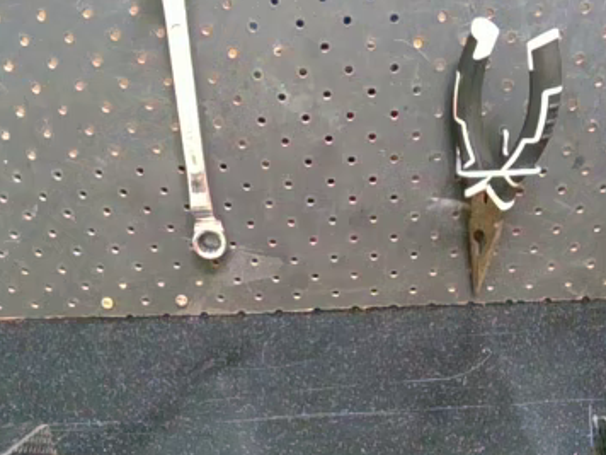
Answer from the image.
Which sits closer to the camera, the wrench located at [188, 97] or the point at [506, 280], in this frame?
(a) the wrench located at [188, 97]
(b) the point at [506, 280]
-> a
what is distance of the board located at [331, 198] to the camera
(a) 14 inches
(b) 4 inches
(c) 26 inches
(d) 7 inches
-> a
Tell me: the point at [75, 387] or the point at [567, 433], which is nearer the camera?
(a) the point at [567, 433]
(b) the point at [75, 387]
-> a
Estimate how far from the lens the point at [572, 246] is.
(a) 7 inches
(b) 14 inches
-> b
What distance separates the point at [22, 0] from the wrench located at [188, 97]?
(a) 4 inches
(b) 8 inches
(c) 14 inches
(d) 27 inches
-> a
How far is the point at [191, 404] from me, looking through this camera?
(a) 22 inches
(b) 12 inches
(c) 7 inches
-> b
